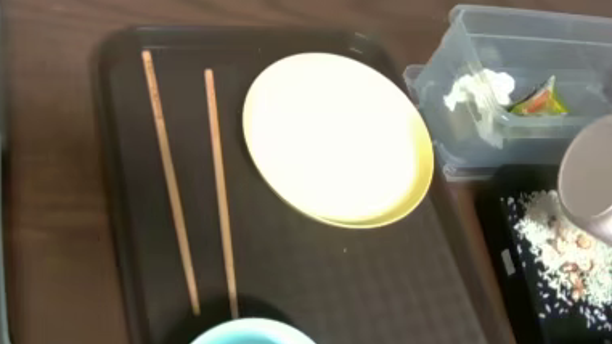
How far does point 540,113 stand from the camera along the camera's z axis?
0.600 metres

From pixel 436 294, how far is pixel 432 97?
8.17 inches

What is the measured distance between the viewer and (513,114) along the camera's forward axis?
0.443 m

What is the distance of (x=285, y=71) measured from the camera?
0.499m

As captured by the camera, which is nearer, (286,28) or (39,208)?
(39,208)

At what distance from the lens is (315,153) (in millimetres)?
481

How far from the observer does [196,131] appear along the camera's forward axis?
45.3 cm

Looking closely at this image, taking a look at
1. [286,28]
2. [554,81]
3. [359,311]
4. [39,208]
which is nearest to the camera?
[39,208]

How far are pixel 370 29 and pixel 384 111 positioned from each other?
0.122m

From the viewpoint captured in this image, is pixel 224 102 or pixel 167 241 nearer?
pixel 167 241

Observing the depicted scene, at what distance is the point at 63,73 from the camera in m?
0.445

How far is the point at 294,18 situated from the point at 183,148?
0.689 ft

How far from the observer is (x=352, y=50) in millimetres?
561

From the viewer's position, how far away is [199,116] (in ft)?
1.512

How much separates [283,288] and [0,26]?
0.328 metres

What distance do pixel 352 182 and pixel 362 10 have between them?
23.4 centimetres

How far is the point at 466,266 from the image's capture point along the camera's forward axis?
475mm

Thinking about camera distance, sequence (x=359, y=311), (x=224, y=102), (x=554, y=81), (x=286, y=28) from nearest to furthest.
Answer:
(x=359, y=311) → (x=224, y=102) → (x=286, y=28) → (x=554, y=81)

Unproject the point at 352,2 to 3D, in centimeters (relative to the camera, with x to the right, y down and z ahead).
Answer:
(5.3, -19.4, 60.7)

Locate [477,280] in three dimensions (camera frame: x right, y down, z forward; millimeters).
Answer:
(157, 99, 471)

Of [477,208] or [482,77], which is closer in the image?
[482,77]

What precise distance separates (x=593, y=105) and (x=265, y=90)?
1.417 ft

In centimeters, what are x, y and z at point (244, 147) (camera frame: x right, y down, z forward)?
(-5.4, -2.2, 46.1)
